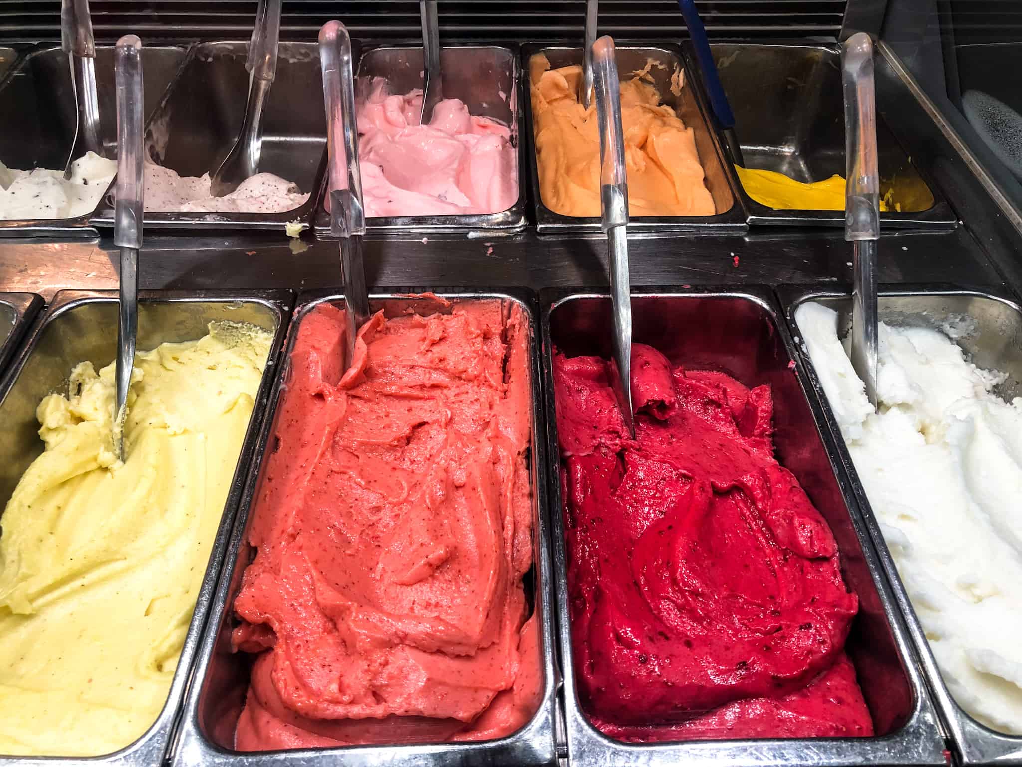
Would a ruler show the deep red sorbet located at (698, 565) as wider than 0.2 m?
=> no
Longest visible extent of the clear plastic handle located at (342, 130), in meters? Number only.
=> 0.105
